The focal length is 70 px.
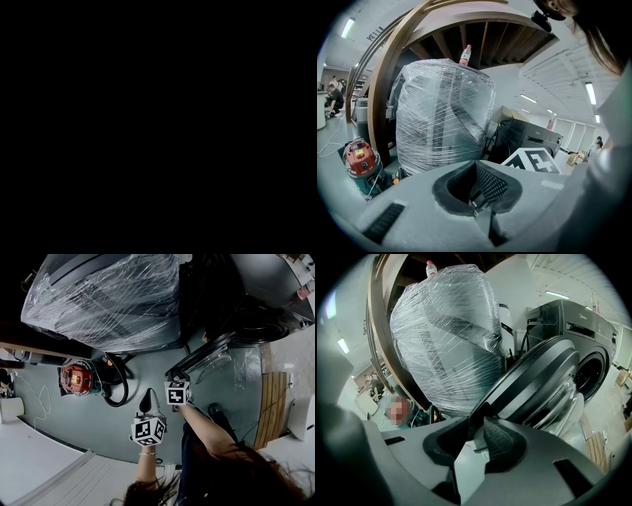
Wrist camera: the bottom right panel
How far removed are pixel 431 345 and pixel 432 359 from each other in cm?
7.0

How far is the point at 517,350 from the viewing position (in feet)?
3.597

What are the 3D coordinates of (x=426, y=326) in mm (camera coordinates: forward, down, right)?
(237, -228, -209)

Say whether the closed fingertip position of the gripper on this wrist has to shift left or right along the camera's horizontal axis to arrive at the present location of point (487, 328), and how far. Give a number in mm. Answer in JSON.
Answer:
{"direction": "right", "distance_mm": 57}

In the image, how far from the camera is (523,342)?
2.126 feet

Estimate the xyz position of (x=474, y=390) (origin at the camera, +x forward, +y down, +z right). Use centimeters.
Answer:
(39.9, 5.0, -0.9)

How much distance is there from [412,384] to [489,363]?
3.066 ft

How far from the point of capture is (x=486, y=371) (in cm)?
34.0

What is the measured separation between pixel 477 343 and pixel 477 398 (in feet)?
0.971

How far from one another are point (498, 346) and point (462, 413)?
1.726 feet

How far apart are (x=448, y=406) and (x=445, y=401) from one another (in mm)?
53

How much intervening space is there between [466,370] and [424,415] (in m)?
0.769

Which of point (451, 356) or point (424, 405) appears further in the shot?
point (424, 405)

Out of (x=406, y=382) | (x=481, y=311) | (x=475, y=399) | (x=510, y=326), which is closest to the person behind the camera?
(x=481, y=311)

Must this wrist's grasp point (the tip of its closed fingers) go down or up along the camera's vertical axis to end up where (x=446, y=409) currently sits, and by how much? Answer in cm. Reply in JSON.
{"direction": "down", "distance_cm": 18.7}

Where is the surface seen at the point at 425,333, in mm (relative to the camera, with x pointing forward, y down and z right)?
(253, -205, -220)

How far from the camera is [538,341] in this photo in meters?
0.412

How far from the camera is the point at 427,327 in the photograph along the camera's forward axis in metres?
0.240

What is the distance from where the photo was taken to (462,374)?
0.350m

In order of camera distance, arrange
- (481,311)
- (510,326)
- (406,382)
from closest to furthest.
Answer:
1. (481,311)
2. (406,382)
3. (510,326)

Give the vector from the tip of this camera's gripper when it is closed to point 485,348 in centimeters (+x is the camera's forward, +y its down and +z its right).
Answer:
(18.6, -18.6, 4.9)

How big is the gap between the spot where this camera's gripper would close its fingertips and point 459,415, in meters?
0.572

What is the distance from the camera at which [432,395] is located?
507 millimetres

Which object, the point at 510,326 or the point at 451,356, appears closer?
the point at 451,356

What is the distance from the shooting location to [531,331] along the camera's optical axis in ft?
1.575

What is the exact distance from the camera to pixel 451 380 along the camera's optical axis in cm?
37.5

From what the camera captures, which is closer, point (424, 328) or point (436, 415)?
point (424, 328)
